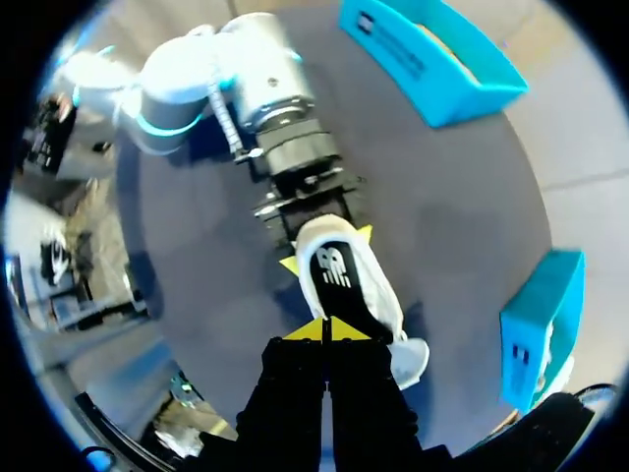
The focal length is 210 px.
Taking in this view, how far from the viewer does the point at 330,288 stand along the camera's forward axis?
0.257 m

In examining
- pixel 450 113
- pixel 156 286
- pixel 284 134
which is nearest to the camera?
pixel 284 134

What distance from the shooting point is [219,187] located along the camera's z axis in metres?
0.285

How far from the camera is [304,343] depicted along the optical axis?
8.9 cm

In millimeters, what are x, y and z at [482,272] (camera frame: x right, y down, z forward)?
(297, 59, 315)

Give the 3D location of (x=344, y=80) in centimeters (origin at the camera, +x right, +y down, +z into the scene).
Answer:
(3.1, -30.1, 29.8)

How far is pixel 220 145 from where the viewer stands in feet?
0.935

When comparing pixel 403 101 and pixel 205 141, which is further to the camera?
pixel 403 101

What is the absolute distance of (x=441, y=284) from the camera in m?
0.308

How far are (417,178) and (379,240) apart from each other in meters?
0.123

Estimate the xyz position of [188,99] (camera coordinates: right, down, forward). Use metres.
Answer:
(-0.147, -0.150, 0.141)

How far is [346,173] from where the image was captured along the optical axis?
0.233 metres

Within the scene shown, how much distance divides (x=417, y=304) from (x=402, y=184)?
0.195m

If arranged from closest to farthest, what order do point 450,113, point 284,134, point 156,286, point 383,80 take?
1. point 284,134
2. point 450,113
3. point 156,286
4. point 383,80

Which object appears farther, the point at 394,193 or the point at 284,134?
the point at 394,193

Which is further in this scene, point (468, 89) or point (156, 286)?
point (156, 286)

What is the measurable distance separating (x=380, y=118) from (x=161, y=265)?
46.0cm

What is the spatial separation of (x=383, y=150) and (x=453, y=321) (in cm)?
32.5

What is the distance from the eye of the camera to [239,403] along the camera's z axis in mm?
283

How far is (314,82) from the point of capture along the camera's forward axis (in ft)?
0.967

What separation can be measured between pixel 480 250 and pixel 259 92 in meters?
0.424

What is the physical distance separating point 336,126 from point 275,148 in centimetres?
18.7

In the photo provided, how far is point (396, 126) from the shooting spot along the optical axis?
0.304 m
